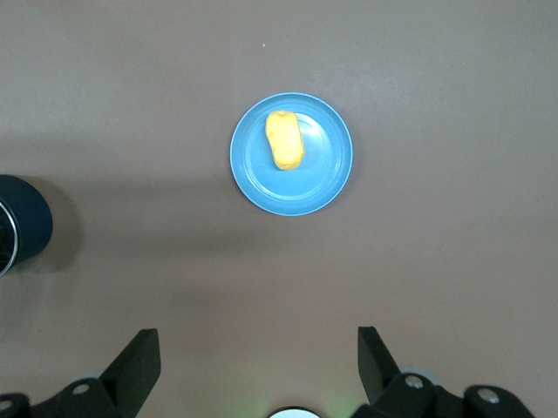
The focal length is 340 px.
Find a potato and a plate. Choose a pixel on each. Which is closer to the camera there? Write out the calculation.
Potato: at (285, 140), depth ≈ 50.8 cm
Plate: at (327, 178), depth ≈ 56.4 cm
Compare the depths: 50.8 < 56.4
Closer: potato
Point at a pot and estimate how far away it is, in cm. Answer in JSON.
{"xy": [22, 228], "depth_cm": 52.8}
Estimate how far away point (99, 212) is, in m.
0.598
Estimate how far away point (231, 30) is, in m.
0.526
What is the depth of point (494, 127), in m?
0.544
